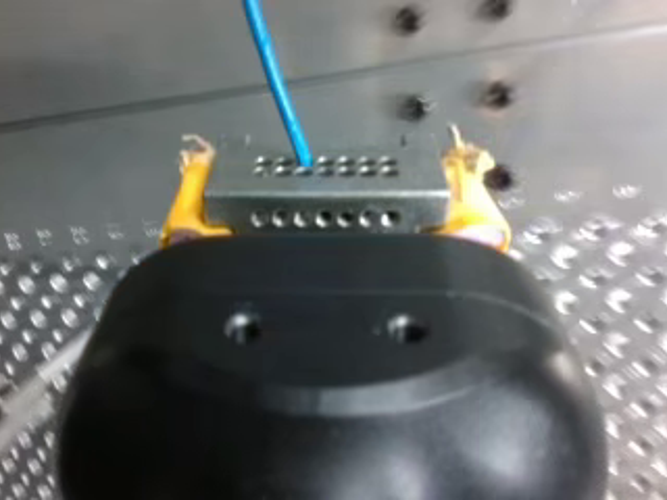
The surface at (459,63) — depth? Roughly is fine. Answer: 23cm
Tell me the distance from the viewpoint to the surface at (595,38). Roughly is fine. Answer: 22cm
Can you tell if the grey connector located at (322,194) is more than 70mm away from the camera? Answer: yes
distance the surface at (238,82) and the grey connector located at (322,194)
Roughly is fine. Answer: 14cm
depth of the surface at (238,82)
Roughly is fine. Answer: 25cm
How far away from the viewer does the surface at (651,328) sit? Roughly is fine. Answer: 26cm
